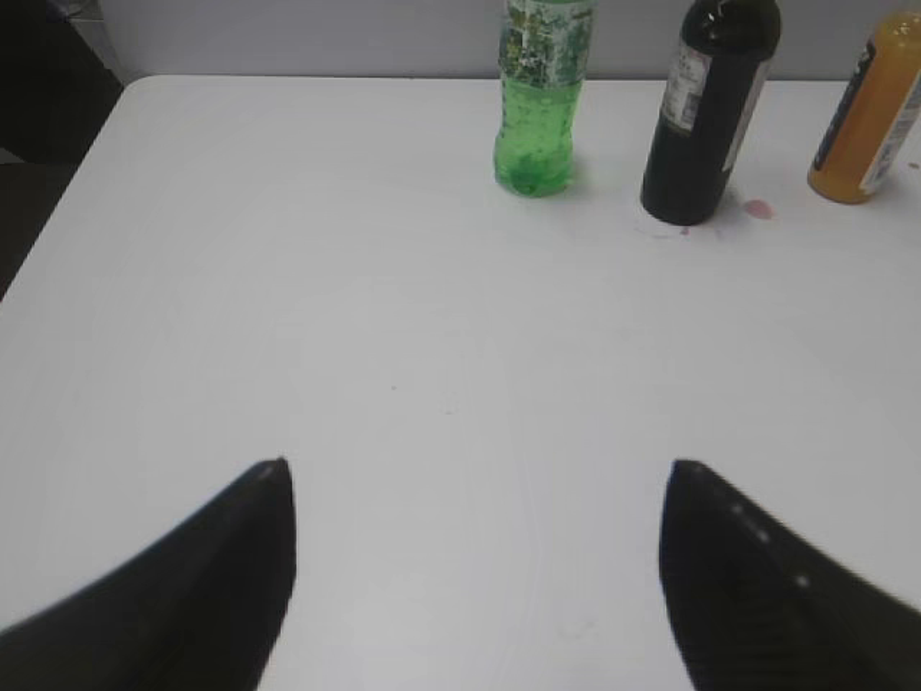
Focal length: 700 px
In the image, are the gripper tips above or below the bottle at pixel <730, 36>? below
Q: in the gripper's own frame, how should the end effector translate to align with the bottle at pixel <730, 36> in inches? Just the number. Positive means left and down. [-6.2, -3.3]
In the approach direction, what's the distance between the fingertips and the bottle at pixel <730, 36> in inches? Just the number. 14.6
